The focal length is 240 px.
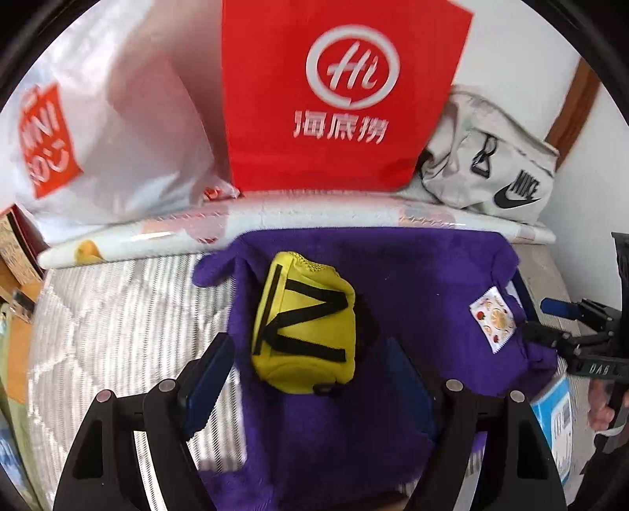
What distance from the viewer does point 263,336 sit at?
154 mm

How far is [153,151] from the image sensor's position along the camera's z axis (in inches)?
5.89

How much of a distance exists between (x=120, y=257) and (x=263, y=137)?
7.35 inches

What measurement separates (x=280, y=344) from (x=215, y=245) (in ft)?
0.347

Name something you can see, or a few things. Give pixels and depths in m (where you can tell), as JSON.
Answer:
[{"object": "yellow pouch", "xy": [305, 328], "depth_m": 0.164}, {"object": "beige Nike bag", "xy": [491, 177], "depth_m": 0.244}, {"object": "purple towel", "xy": [425, 283], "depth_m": 0.231}, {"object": "striped quilted mattress", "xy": [118, 315], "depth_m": 0.171}, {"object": "white plastic shopping bag", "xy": [114, 130]}, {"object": "brown cardboard box", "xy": [16, 252]}]

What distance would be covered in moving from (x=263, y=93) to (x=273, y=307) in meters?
0.183

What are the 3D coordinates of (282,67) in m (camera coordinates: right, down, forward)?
(-0.023, -0.172, 0.145)

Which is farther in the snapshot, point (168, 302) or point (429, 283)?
point (429, 283)

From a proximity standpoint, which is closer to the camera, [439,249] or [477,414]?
[477,414]

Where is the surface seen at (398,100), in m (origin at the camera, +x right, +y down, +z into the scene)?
(0.087, -0.171, 0.181)

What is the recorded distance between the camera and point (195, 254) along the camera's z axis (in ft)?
0.706

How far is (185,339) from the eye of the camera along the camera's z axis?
17.5 centimetres

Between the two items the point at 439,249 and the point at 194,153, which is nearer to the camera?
the point at 194,153

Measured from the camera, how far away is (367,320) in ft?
0.654

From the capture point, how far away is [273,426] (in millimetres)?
132

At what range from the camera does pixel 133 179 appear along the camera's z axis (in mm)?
152

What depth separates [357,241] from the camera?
0.213m

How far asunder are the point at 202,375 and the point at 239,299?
0.286 ft
